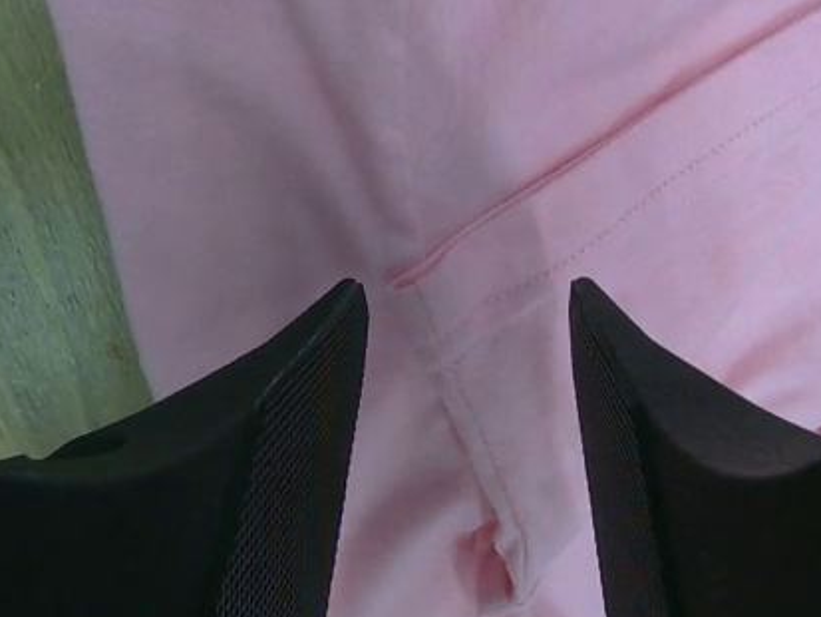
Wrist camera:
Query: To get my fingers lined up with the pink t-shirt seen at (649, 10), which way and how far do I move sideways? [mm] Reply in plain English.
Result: The lateral move that lines the hand up with the pink t-shirt seen at (649, 10) is 39 mm to the right.
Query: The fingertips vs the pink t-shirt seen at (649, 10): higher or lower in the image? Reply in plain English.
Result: The fingertips are lower in the image.
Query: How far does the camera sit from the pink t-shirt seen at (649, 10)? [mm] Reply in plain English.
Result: The pink t-shirt seen at (649, 10) appears at a camera distance of 168 mm.
